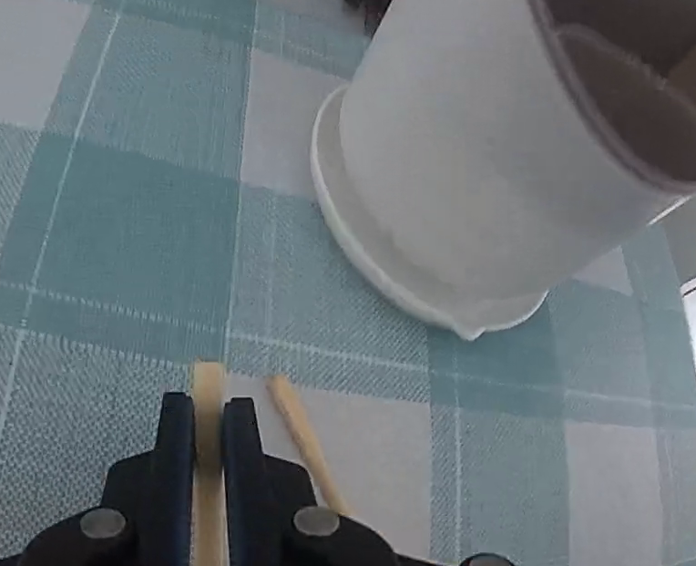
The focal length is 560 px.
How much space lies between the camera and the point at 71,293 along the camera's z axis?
0.482 feet

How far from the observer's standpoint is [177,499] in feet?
0.247

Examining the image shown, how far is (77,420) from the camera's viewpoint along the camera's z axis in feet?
0.438

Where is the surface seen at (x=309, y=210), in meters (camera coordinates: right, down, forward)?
(-0.014, -0.026, 0.202)

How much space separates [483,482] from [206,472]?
0.119 meters

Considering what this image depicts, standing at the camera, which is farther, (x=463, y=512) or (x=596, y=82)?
(x=463, y=512)

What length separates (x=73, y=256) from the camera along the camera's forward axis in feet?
0.496

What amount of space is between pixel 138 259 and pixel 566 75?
0.425ft

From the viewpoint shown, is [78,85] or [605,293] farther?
[605,293]

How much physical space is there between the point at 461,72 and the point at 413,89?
2.0 cm

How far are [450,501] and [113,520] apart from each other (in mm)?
138

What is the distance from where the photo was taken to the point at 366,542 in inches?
2.80

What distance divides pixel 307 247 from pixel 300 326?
0.098 feet

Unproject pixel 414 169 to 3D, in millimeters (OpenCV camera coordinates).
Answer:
(20, -32, 158)

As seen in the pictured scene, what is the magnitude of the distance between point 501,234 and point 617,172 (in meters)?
0.042

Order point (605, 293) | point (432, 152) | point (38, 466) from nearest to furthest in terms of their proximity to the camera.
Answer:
point (38, 466) → point (432, 152) → point (605, 293)

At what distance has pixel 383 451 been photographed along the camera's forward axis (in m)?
0.175

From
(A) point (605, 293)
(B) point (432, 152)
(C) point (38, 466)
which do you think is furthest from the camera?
(A) point (605, 293)

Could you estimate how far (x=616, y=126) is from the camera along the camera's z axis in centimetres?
12.7

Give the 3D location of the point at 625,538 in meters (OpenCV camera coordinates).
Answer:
(0.134, 0.111, 0.215)

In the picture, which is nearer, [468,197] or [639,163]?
[639,163]

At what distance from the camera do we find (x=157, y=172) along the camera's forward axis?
17.8 centimetres

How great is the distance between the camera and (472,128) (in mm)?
136
